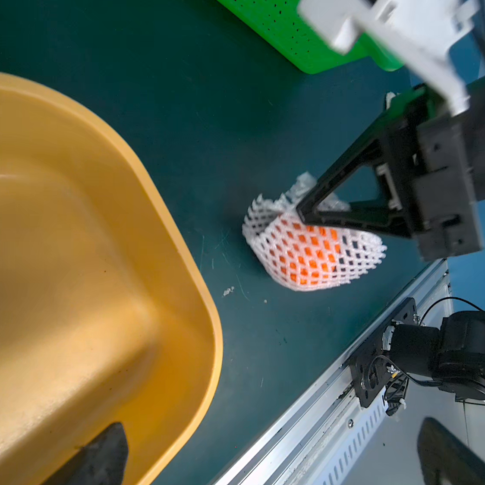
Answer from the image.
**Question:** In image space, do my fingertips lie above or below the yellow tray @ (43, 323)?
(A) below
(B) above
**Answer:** A

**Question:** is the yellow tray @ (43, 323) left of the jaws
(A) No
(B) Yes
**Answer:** B

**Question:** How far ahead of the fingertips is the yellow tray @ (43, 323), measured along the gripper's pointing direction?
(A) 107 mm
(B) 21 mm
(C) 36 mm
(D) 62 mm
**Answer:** D

